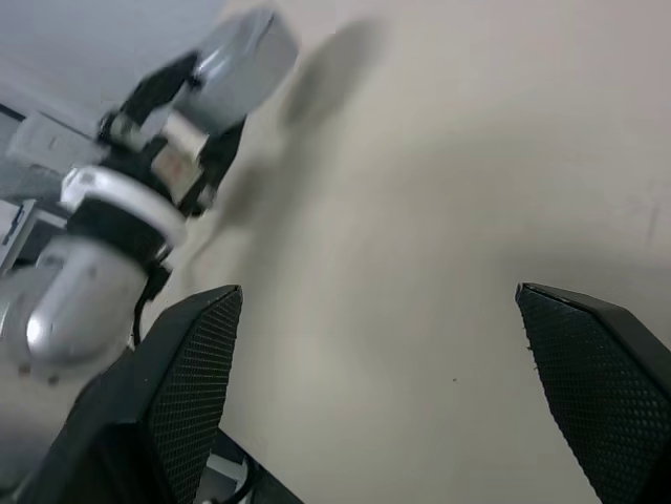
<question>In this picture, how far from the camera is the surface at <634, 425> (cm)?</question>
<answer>6.2</answer>
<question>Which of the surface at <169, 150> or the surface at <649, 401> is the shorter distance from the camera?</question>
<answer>surface at <649, 401></answer>
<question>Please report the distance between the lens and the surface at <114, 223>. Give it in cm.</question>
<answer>21.6</answer>
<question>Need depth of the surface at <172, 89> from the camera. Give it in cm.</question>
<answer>23.8</answer>
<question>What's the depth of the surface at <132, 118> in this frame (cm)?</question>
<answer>22.6</answer>
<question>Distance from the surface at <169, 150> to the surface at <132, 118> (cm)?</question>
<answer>2.6</answer>
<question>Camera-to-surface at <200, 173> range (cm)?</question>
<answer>25.3</answer>
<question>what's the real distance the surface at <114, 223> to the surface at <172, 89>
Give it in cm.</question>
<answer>8.6</answer>
